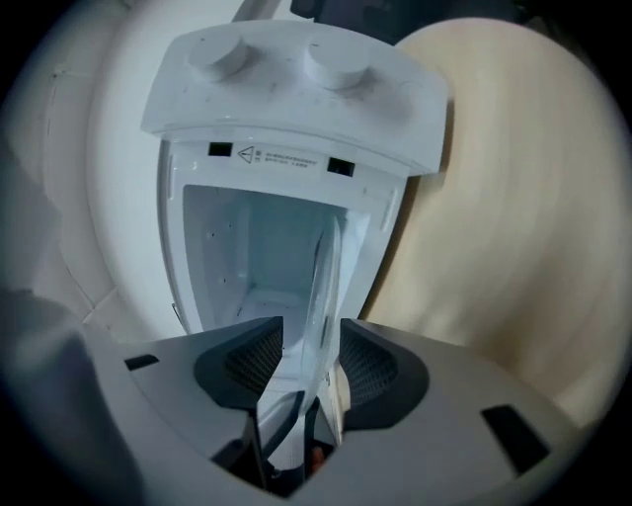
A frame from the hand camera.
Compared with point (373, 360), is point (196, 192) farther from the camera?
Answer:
Yes.
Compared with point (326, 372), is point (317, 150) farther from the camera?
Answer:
No.
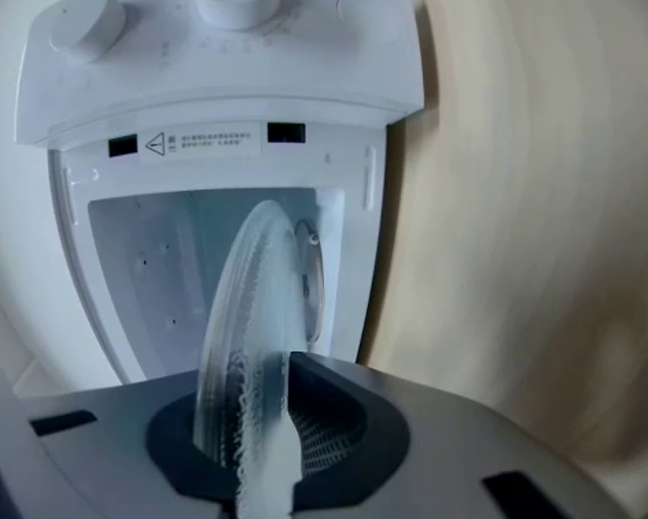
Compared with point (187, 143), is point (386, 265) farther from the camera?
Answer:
Yes.
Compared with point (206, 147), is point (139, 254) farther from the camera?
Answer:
Yes.
